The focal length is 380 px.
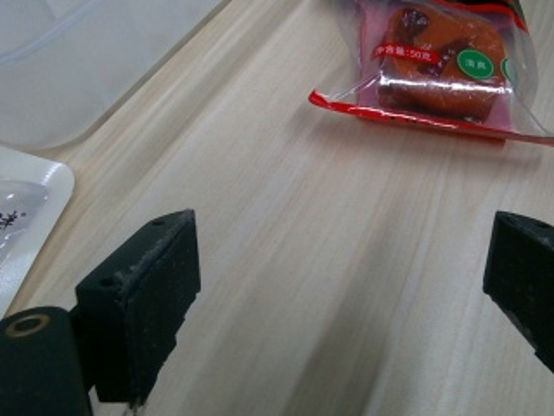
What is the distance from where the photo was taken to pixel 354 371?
124mm

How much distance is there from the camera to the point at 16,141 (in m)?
0.144

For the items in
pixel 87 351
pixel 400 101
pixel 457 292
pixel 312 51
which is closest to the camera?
pixel 87 351

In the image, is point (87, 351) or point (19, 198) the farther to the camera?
point (19, 198)

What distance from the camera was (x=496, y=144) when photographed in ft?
0.551

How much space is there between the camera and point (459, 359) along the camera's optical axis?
0.414 feet

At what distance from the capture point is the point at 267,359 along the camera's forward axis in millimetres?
126

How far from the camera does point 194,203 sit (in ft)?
0.490

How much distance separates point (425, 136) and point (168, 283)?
13.6 cm

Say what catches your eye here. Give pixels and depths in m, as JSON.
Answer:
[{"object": "packet", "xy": [445, 70], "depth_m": 0.156}]

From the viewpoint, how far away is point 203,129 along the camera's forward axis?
165 mm

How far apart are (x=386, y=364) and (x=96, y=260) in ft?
0.353

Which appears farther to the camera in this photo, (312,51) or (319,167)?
(312,51)

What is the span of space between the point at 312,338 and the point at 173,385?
0.153 ft

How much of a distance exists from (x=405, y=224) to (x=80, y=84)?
131 millimetres

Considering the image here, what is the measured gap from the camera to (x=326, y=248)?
0.469 ft

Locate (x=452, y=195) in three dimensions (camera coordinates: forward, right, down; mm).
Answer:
(155, 76, -6)

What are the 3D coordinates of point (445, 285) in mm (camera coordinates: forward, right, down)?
(138, 64, 29)
